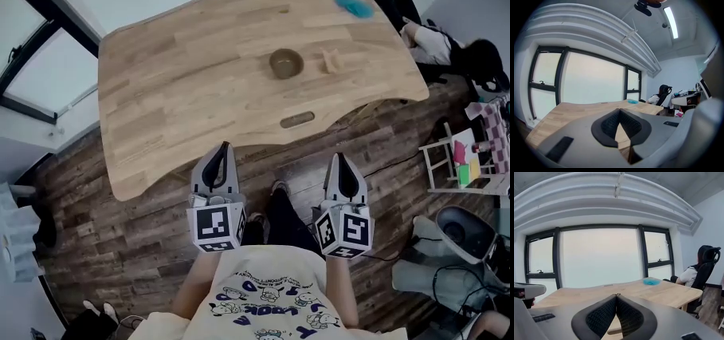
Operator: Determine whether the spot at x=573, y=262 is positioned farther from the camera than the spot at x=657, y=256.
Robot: No
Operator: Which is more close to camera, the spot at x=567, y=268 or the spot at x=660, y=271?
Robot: The spot at x=567, y=268
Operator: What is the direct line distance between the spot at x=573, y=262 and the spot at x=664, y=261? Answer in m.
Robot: 1.92 m
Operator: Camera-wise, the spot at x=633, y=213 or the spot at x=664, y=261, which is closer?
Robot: The spot at x=633, y=213
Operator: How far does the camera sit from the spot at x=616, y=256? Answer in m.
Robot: 1.29 m
